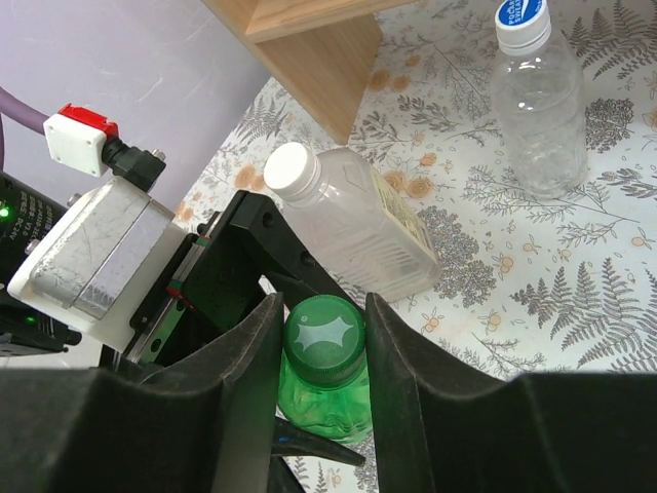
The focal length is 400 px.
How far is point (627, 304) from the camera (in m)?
0.34
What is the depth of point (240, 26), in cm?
41.3
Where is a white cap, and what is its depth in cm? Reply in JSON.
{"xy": [524, 25], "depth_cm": 24.2}
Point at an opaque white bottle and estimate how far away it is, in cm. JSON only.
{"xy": [352, 221], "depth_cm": 30.8}
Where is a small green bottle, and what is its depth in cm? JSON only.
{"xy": [324, 379], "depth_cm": 13.9}
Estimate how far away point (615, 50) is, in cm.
42.1
